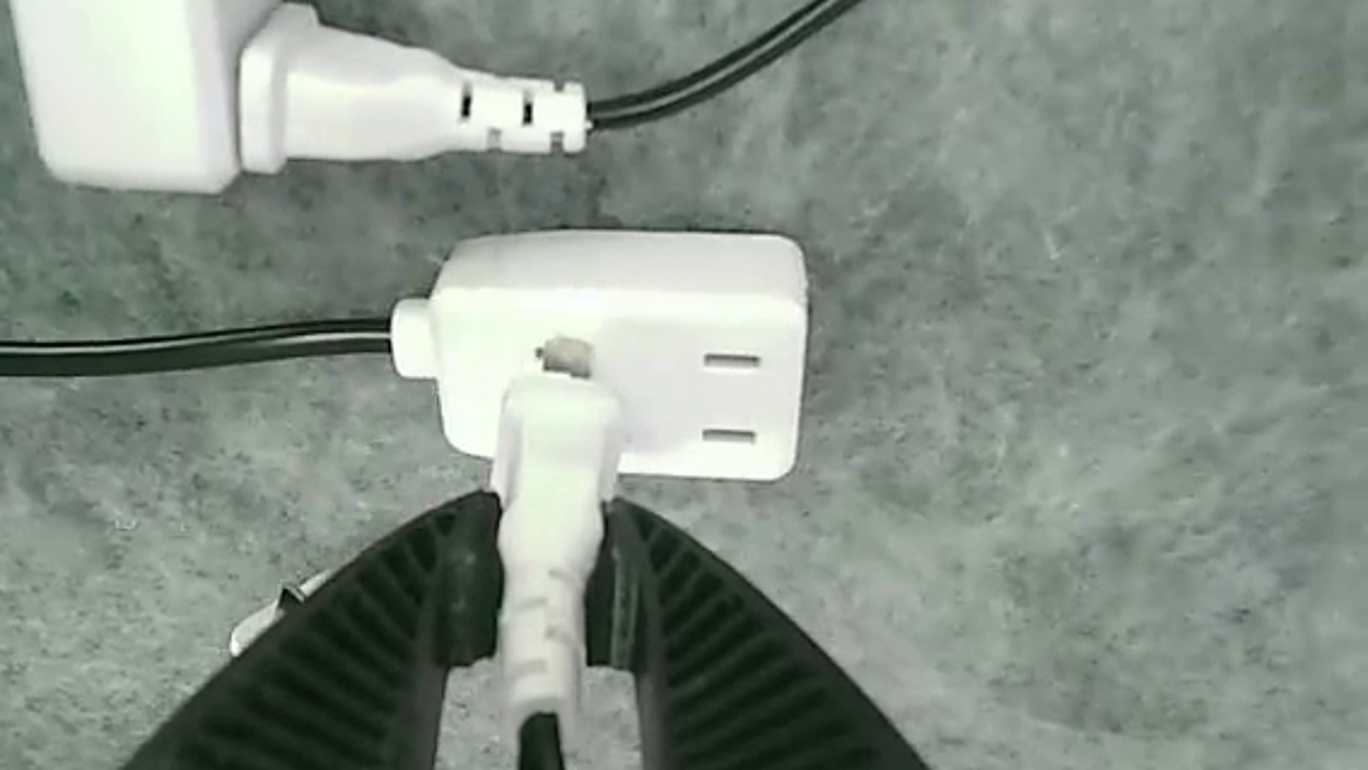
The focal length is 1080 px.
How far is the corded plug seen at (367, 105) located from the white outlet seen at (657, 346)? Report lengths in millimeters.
Estimated: 46 millimeters.
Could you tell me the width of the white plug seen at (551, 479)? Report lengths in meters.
Around 0.011 meters, I'd say.
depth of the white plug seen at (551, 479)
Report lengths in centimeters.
12.8 centimeters or so.
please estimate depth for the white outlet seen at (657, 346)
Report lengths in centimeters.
Close to 13.9 centimeters.
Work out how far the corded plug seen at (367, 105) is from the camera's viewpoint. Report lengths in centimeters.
It's roughly 12.3 centimeters from the lens.
